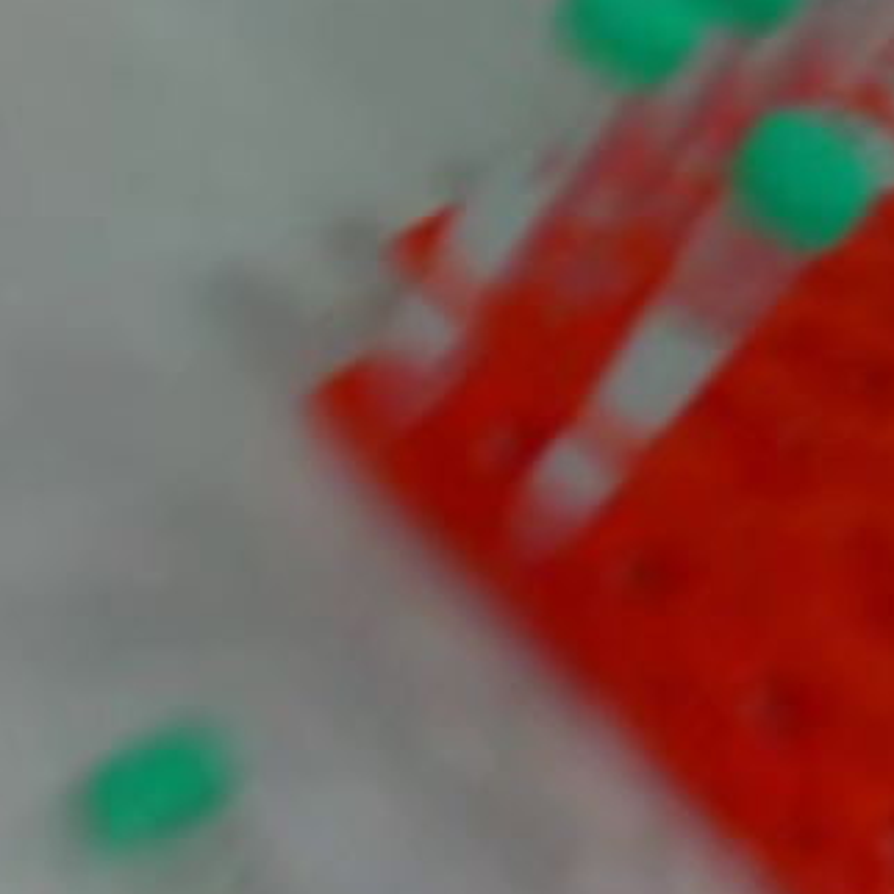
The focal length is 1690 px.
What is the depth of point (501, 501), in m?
0.316
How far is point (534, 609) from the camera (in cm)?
31.4
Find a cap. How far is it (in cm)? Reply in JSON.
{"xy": [800, 176], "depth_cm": 24.4}
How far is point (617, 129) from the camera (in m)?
0.267
